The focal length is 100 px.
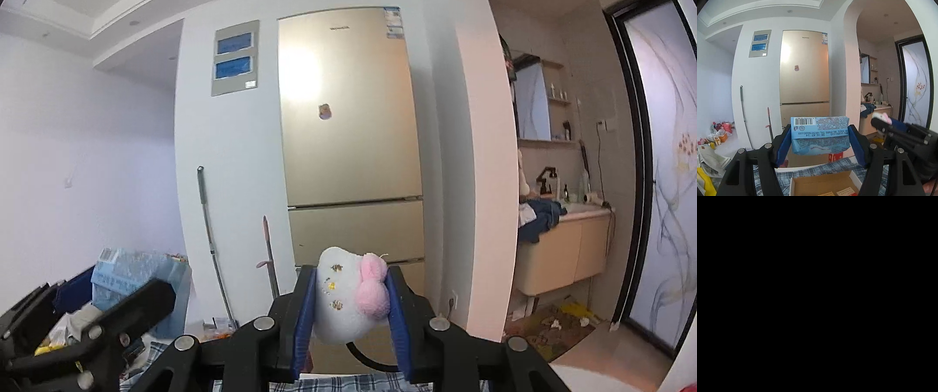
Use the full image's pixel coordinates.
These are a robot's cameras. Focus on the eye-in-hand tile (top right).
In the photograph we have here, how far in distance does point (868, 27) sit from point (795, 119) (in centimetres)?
213.0

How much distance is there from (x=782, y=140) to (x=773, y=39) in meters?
1.739

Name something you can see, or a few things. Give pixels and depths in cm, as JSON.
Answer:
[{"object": "blue tissue pack", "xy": [820, 134], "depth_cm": 10.0}, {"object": "cardboard box", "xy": [820, 180], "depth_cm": 29.1}]

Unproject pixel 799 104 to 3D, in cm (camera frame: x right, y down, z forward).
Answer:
(-18.3, 5.9, 100.5)

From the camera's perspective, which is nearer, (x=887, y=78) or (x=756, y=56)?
(x=756, y=56)

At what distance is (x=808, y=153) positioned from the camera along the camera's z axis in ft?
0.320

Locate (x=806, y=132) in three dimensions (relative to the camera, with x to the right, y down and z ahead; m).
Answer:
(-0.012, 0.035, 0.100)

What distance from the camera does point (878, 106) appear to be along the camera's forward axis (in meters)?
1.520

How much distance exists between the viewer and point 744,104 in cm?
127.7

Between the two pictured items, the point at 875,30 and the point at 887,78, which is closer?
the point at 875,30

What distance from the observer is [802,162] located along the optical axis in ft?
3.432

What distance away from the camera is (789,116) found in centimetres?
98.5

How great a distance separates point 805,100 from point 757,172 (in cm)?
80.6

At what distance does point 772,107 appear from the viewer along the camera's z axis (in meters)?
1.404

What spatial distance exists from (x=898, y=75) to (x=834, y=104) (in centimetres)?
144.4

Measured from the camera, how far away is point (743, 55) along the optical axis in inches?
47.41

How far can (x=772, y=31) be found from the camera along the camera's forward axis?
4.265ft

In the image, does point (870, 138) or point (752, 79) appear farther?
point (870, 138)
